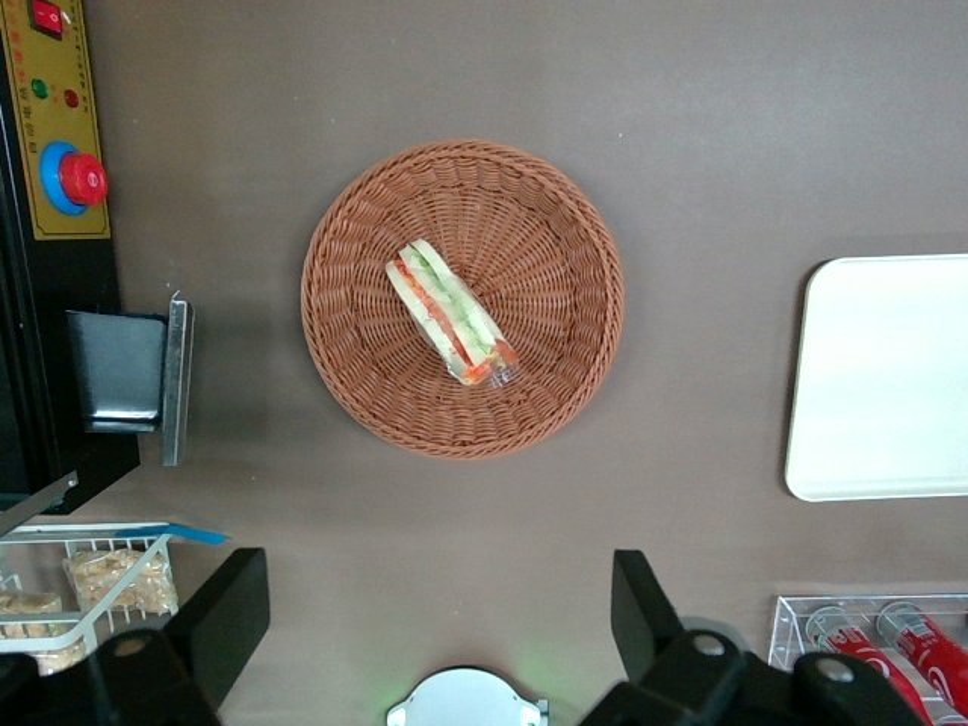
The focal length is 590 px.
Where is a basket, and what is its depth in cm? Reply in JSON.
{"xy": [583, 259], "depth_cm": 54.4}
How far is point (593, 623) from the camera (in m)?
0.698
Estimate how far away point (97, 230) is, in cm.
53.2
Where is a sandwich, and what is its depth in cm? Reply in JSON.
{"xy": [448, 312], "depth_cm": 49.5}
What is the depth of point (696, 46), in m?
0.526
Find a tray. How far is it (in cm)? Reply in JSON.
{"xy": [884, 378], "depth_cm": 61.2}
